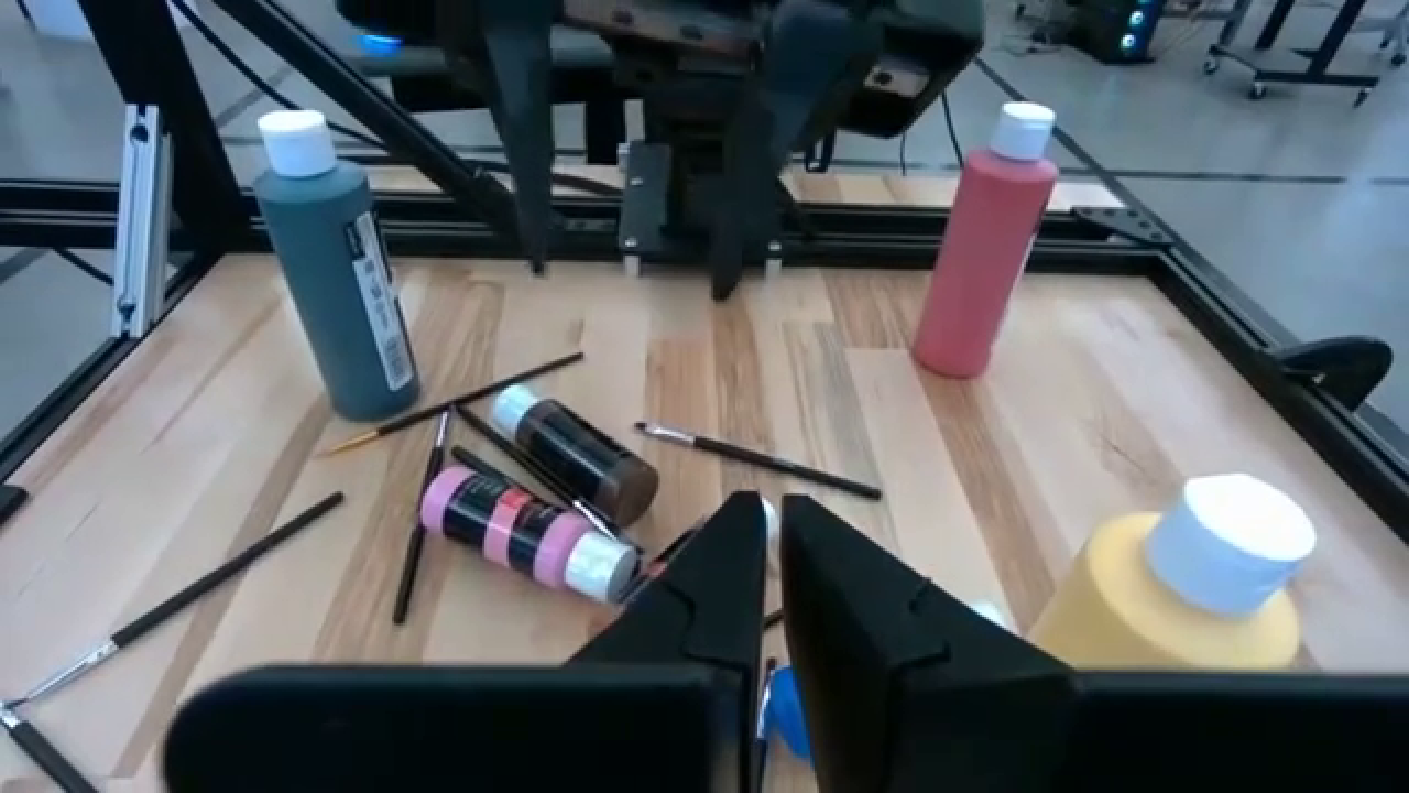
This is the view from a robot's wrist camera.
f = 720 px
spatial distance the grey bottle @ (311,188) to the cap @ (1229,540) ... 14 inches
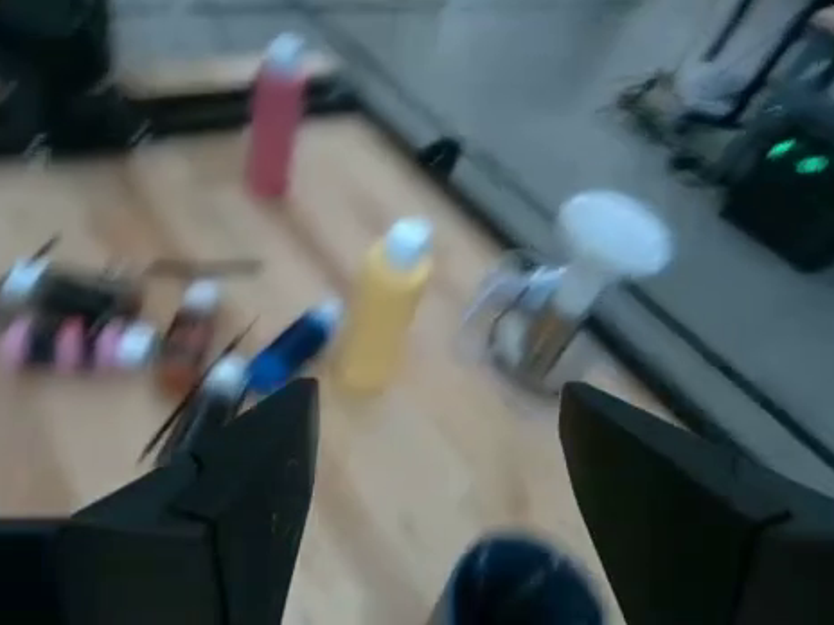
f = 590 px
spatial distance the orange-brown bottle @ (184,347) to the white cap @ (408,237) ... 8 inches
